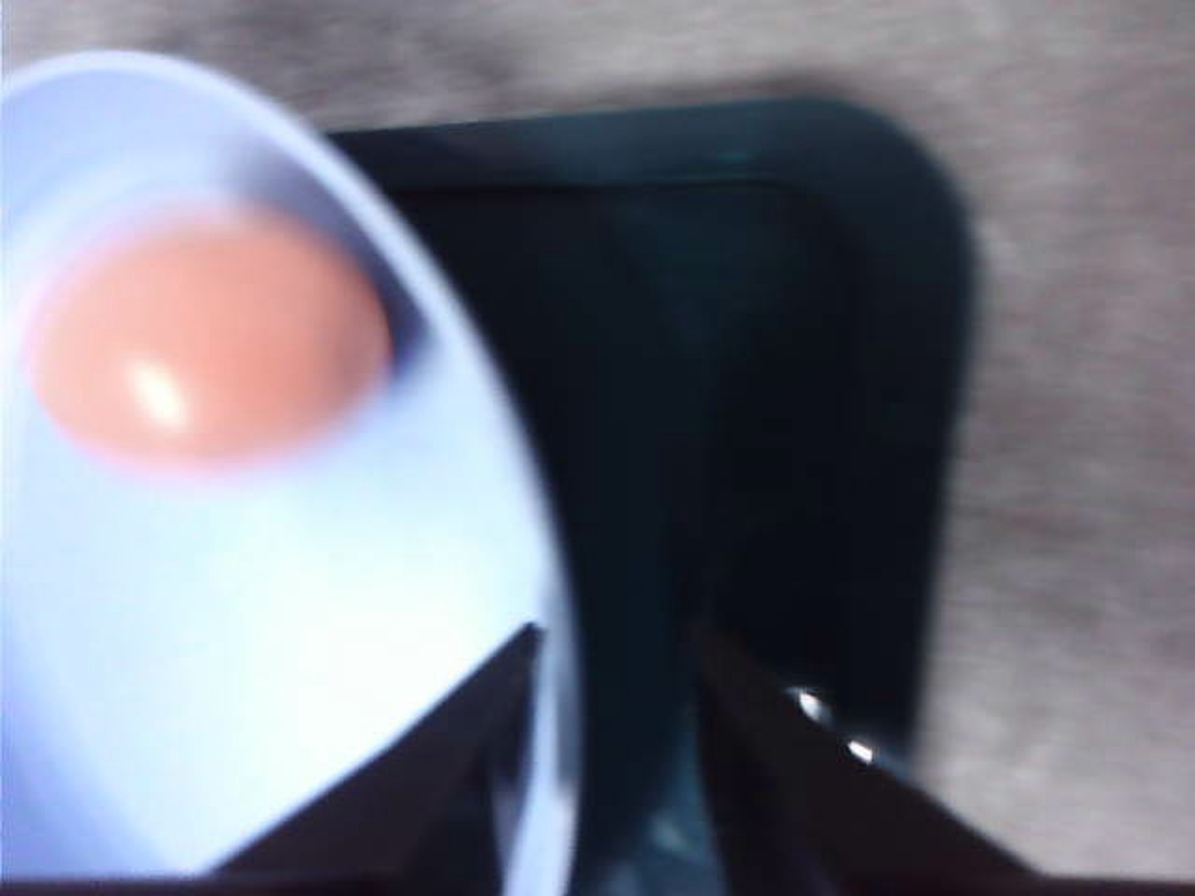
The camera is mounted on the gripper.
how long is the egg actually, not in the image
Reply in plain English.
About 5.3 centimetres.
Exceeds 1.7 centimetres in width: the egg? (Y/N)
Y
